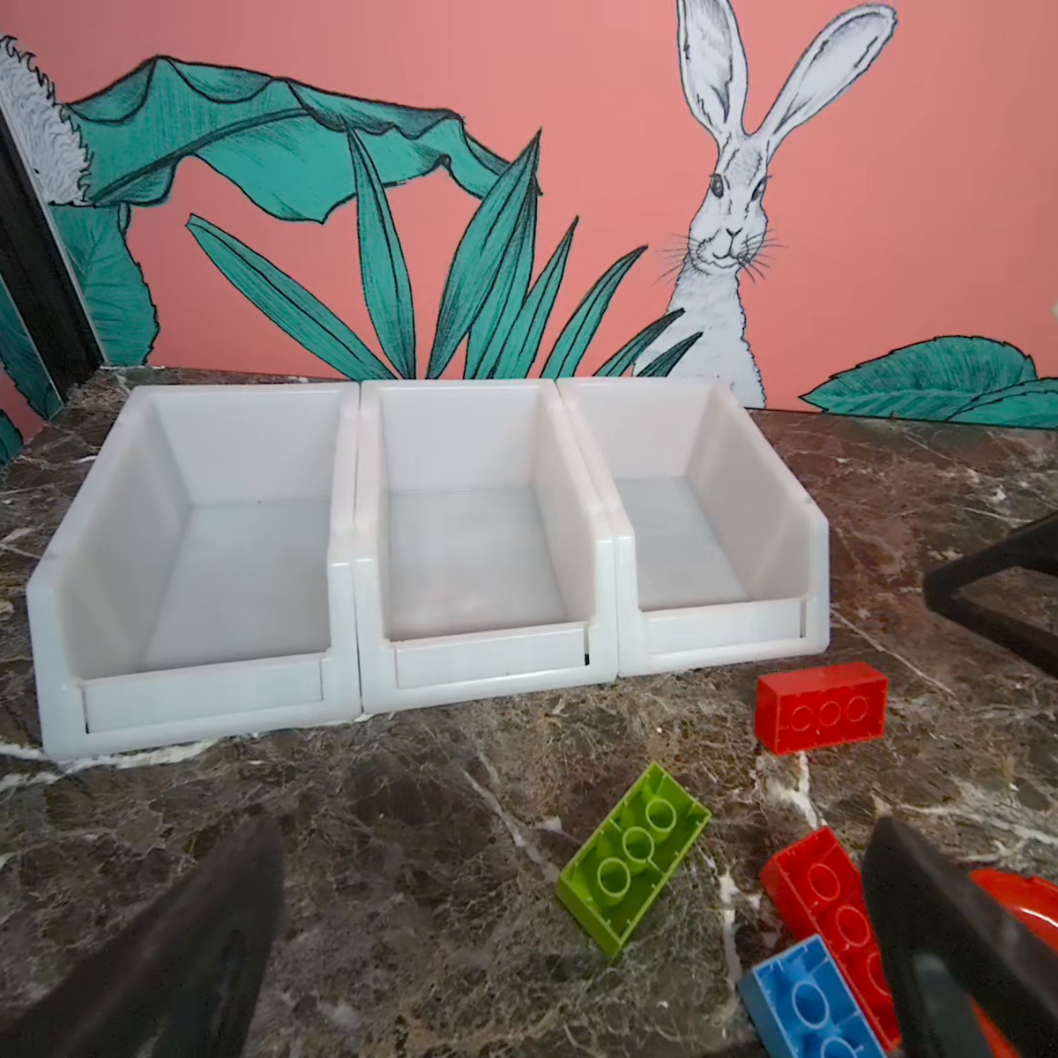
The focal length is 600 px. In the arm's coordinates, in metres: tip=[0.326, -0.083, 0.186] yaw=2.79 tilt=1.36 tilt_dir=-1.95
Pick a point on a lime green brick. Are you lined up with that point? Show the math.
Lime green brick: pixel (621, 868)
Where the gripper would land, going straight down: below the image
Gap right in the image ≈ 0.043 m
Gap up in the image ≈ 0.059 m
Image right, in the arm's axes = (cos(yaw), sin(yaw)) = (cos(2.79), sin(2.79)) = (-0.939, 0.344)
Image up, in the arm's axes = (-sin(yaw), cos(yaw)) = (-0.344, -0.939)
Move = gap right × image right + gap up × image up = 0.043 × (-0.939, 0.344) + 0.059 × (-0.344, -0.939) = (-0.061, -0.041) m
Target = tip + move = (0.326, -0.083) + (-0.061, -0.041) = (0.265, -0.124) m
Distance to move = √((-0.061)² + (-0.041)²) = 0.073 m
Lined up (within 0.02 m)? 0.073 ≥ 0.02, so no
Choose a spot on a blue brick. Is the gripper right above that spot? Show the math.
Blue brick: pixel (797, 997)
Where the gripper would land, going straight down: below the image
Gap right in the image ≈ 0.107 m
Gap up in the image ≈ 0.022 m
Image right, in the arm's axes = (cos(yaw), sin(yaw)) = (cos(2.79), sin(2.79)) = (-0.939, 0.344)
Image up, in the arm's axes = (-sin(yaw), cos(yaw)) = (-0.344, -0.939)
Move = gap right × image right + gap up × image up = 0.107 × (-0.939, 0.344) + 0.022 × (-0.344, -0.939) = (-0.108, 0.016) m
Target = tip + move = (0.326, -0.083) + (-0.108, 0.016) = (0.218, -0.067) m
Distance to move = √((-0.108)² + 0.016²) = 0.109 m
Lined up (within 0.02 m)? 0.109 ≥ 0.02, so no
